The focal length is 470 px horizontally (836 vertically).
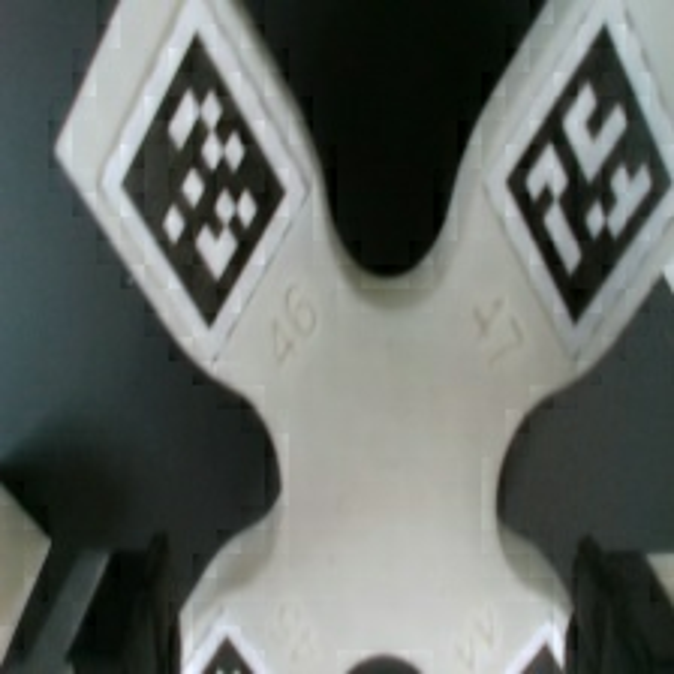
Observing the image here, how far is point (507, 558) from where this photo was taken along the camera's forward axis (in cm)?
9.3

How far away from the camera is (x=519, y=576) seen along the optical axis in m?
0.094

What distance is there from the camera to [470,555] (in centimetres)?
9.2

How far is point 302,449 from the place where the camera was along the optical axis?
8.8cm

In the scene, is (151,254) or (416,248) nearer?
(151,254)

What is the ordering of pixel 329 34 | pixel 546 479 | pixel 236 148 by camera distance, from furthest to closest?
pixel 546 479
pixel 329 34
pixel 236 148

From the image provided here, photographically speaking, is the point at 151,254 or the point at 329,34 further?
the point at 329,34

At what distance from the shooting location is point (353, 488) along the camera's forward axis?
0.294 feet

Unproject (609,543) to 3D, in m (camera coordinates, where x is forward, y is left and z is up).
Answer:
(0.137, -0.077, -0.034)

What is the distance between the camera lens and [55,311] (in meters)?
0.126

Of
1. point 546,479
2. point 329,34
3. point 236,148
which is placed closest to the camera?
point 236,148

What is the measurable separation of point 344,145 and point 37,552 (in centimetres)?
10.8

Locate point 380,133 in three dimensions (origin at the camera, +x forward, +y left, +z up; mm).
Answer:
(115, -9, 27)

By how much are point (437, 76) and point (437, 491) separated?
56 millimetres

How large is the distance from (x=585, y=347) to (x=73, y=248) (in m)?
0.119

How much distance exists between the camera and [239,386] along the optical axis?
0.284 feet

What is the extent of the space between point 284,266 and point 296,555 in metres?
0.033

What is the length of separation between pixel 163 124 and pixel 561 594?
9.1cm

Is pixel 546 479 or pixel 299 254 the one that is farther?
pixel 546 479

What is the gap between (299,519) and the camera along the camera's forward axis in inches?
3.59

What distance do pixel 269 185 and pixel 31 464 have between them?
0.099 meters

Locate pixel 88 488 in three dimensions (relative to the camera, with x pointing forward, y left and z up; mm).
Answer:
(135, 72, -25)

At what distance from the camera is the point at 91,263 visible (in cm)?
12.4
